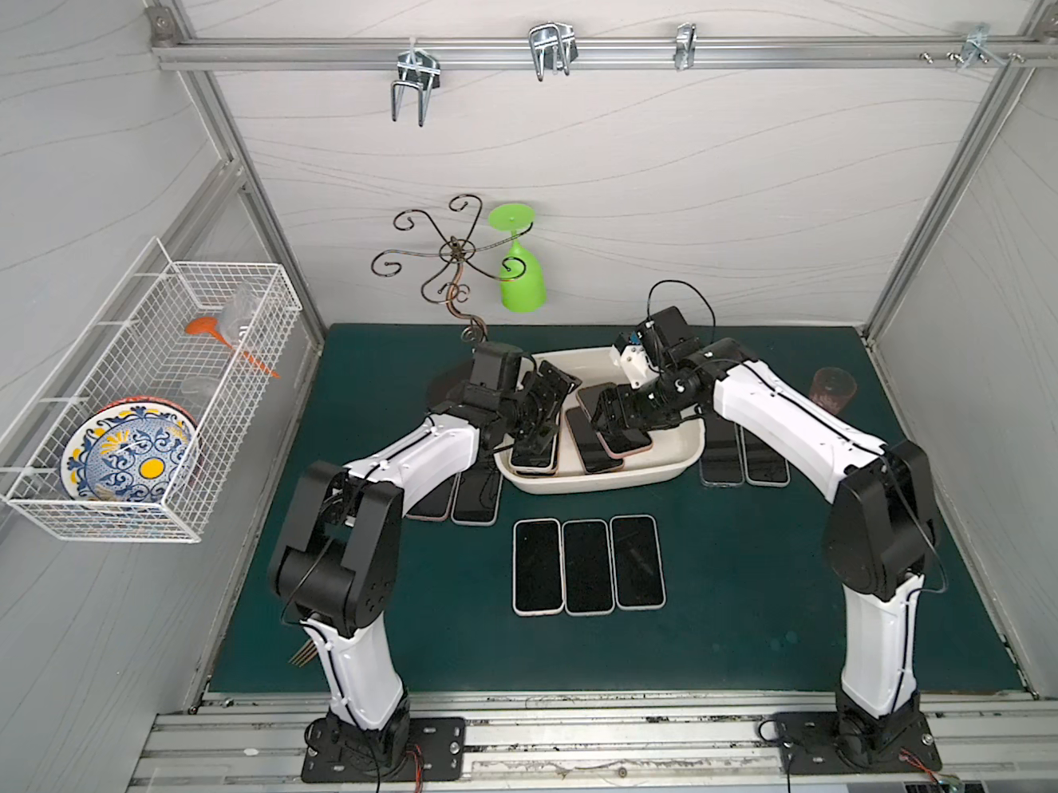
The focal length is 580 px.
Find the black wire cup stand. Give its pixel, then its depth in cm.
(444, 285), 84.3 cm
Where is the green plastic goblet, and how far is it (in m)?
(523, 287), 1.015 m
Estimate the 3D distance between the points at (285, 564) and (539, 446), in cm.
43.5
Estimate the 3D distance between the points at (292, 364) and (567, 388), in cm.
68.1
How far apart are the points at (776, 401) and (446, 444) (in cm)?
35.8
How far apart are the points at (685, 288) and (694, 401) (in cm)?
15.1
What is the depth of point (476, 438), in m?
0.683
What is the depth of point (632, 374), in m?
0.835
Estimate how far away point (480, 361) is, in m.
0.751
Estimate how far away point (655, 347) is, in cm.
74.5
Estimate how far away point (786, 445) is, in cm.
59.2
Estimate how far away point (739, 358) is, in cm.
67.1
